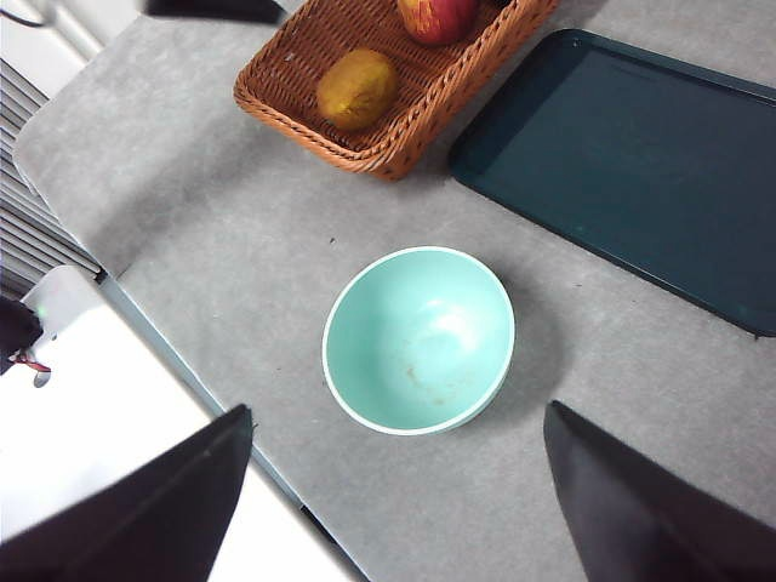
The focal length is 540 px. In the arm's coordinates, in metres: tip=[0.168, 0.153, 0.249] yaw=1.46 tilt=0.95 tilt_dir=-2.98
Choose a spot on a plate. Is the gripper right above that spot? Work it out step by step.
Plate: pixel (631, 159)
Where the gripper would land: (539, 536)
Error right in the picture ≈ 0.094 m
Error up in the picture ≈ 0.239 m
Picture right, in the arm's axes = (cos(yaw), sin(yaw)) = (cos(1.46), sin(1.46)) = (0.111, 0.994)
Picture up, in the arm's axes = (-sin(yaw), cos(yaw)) = (-0.994, 0.111)
Move = error right * picture right + error up * picture up = 0.094 * (0.111, 0.994) + 0.239 * (-0.994, 0.111) = (-0.227, 0.120) m
New position = tip + move = (0.168, 0.153) + (-0.227, 0.120) = (-0.059, 0.273) m
Length of the move = sqrt((-0.227)^2 + 0.120^2) = 0.257 m
Lined up (within 0.02 m)? 0.257 >= 0.02, so no
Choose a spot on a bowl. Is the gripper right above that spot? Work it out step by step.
Bowl: pixel (418, 341)
Where the gripper would land: (539, 536)
Error right in the picture ≈ -0.066 m
Error up in the picture ≈ 0.125 m
Picture right, in the arm's axes = (cos(yaw), sin(yaw)) = (cos(1.46), sin(1.46)) = (0.111, 0.994)
Picture up, in the arm's axes = (-sin(yaw), cos(yaw)) = (-0.994, 0.111)
Move = error right * picture right + error up * picture up = -0.066 * (0.111, 0.994) + 0.125 * (-0.994, 0.111) = (-0.132, -0.052) m
New position = tip + move = (0.168, 0.153) + (-0.132, -0.052) = (0.036, 0.101) m
Length of the move = sqrt((-0.132)^2 + (-0.052)^2) = 0.142 m
Lined up (within 0.02 m)? 0.142 >= 0.02, so no
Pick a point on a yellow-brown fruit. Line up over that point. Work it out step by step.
Yellow-brown fruit: pixel (358, 89)
Where the gripper would land: (539, 536)
Error right in the picture ≈ -0.095 m
Error up in the picture ≈ 0.328 m
Picture right, in the arm's axes = (cos(yaw), sin(yaw)) = (cos(1.46), sin(1.46)) = (0.111, 0.994)
Picture up, in the arm's axes = (-sin(yaw), cos(yaw)) = (-0.994, 0.111)
Move = error right * picture right + error up * picture up = -0.095 * (0.111, 0.994) + 0.328 * (-0.994, 0.111) = (-0.337, -0.058) m
New position = tip + move = (0.168, 0.153) + (-0.337, -0.058) = (-0.169, 0.095) m
Length of the move = sqrt((-0.337)^2 + (-0.058)^2) = 0.342 m
Lined up before moving (within 0.02 m)? 0.342 >= 0.02, so no
